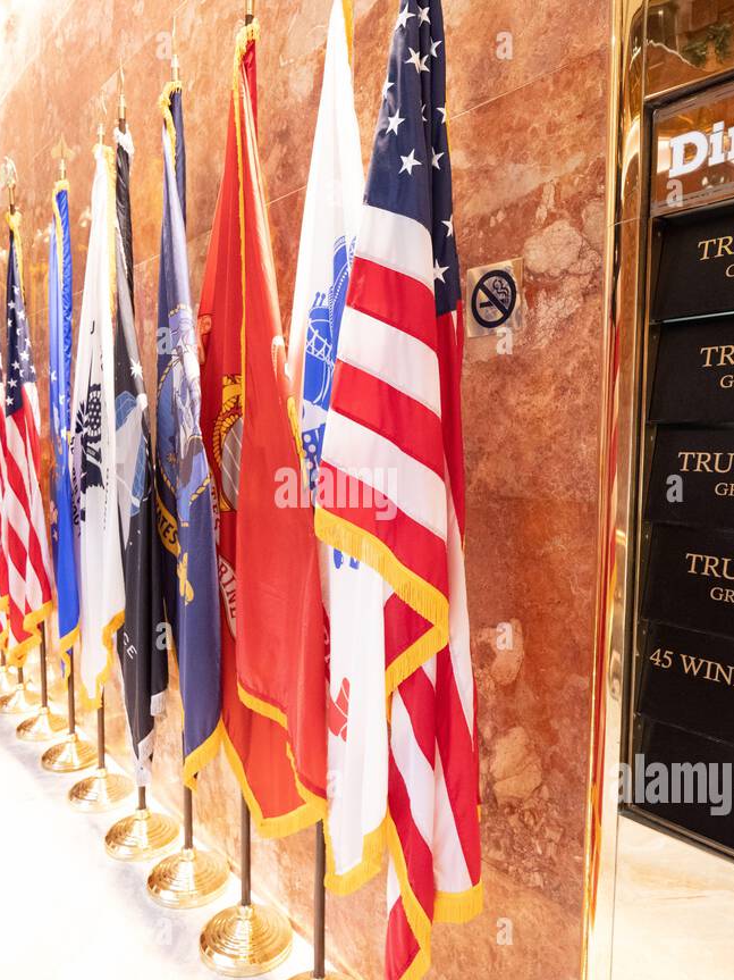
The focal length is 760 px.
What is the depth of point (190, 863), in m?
2.414
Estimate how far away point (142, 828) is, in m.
2.670
